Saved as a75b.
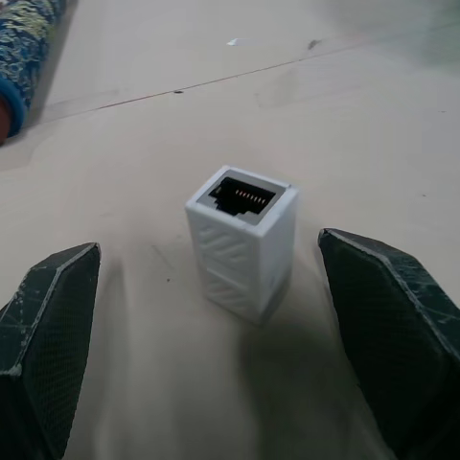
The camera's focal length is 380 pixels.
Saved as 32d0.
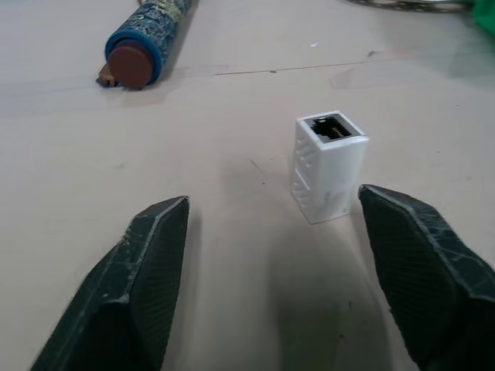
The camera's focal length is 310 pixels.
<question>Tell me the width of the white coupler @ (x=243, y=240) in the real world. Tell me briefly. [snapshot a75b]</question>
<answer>Just about 1.1 in.</answer>
